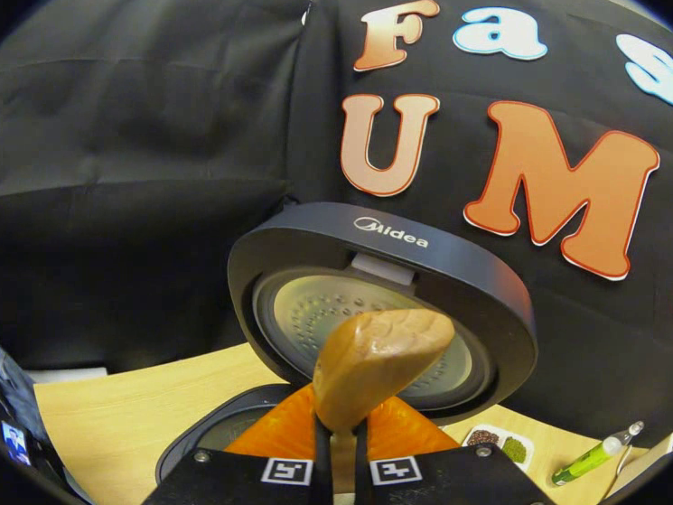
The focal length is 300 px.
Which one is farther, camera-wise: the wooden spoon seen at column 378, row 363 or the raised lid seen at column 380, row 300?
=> Farther: the raised lid
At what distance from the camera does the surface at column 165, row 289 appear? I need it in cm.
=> Roughly 82.2 cm from the viewpoint.
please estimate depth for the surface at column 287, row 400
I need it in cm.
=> Maybe 11.3 cm.
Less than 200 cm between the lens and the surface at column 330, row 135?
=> yep
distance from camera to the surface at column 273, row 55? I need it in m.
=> Maybe 0.747 m.
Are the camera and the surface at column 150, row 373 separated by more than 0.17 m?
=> yep
